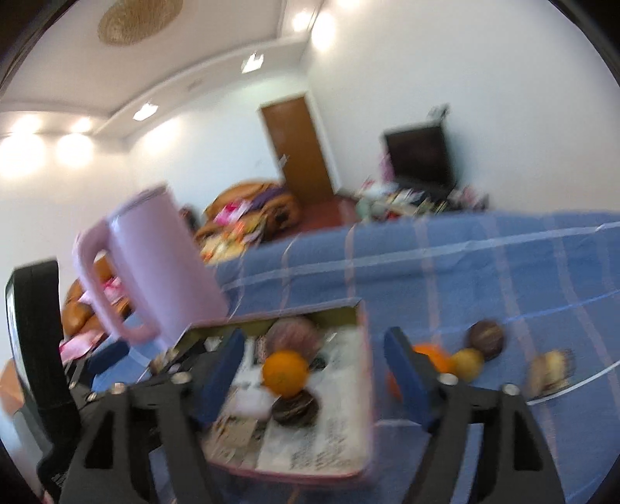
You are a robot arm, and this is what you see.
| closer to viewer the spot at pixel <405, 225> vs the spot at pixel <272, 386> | the spot at pixel <272, 386> |
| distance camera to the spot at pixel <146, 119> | 289.5 cm |
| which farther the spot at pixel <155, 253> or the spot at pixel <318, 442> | the spot at pixel <155, 253> |
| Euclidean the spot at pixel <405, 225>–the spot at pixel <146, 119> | 483.6 cm |
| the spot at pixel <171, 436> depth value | 4.4 cm |
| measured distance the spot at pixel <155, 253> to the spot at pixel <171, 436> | 26.0 cm |
